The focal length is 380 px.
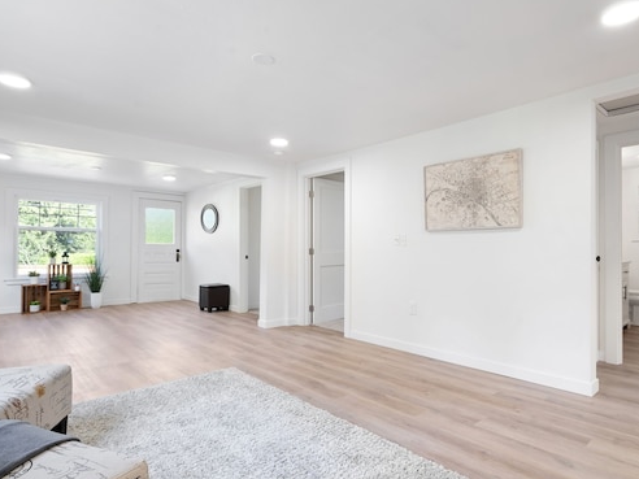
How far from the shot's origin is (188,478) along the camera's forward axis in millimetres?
1760

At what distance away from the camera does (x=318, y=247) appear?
547 cm

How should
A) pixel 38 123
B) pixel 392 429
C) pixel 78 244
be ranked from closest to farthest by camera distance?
pixel 392 429 → pixel 38 123 → pixel 78 244

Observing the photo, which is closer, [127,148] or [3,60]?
[3,60]

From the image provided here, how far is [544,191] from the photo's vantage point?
2.94 metres

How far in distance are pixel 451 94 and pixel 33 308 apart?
7.27 metres

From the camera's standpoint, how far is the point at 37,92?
300 cm

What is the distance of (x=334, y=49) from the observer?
2.28 meters

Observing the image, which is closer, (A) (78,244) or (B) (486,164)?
(B) (486,164)

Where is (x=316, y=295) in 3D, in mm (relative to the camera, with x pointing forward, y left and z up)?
(5479, 36, -817)

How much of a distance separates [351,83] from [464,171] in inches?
54.6

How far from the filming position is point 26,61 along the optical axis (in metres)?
2.52

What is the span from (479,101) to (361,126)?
112 centimetres

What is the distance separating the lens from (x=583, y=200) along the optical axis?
2721 mm

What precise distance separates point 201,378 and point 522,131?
11.0 ft

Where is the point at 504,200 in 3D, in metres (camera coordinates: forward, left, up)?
(3.15, -1.58, 0.33)

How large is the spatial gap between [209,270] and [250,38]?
18.9 feet

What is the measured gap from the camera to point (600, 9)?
6.06ft

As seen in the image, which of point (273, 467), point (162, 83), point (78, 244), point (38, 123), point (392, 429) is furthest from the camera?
point (78, 244)

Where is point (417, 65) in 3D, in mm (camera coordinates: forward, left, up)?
(2449, -640, 1124)

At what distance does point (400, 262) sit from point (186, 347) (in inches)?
99.1

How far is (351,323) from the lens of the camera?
15.0ft

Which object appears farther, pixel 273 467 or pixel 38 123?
pixel 38 123
